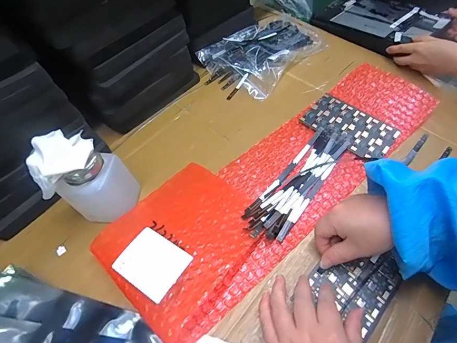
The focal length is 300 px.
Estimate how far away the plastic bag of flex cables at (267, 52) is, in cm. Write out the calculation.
Opposite edges: (211, 81), (313, 31)
True size ≈ 21.3 cm
Apparent size = √((313 − 211)² + (81 − 31)²) = 114 px
Depth = focal length × true size / apparent size = 300 × 21.3 / 114 = 56.1 cm
